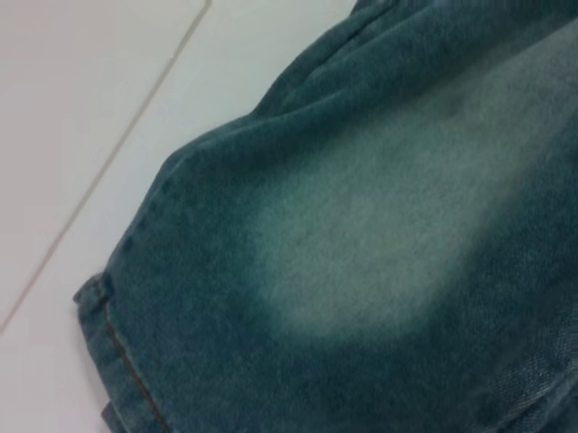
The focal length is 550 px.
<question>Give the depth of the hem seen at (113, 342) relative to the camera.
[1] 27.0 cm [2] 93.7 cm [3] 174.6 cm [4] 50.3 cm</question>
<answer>1</answer>
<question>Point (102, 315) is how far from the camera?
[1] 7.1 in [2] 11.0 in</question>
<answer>2</answer>
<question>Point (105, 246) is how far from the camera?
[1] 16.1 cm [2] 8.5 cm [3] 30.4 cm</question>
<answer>3</answer>
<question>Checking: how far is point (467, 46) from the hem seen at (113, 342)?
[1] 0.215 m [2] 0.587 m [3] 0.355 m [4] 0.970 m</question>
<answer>1</answer>
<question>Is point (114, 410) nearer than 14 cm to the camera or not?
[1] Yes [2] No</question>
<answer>2</answer>
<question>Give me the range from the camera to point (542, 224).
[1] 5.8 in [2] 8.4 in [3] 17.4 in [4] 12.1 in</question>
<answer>2</answer>
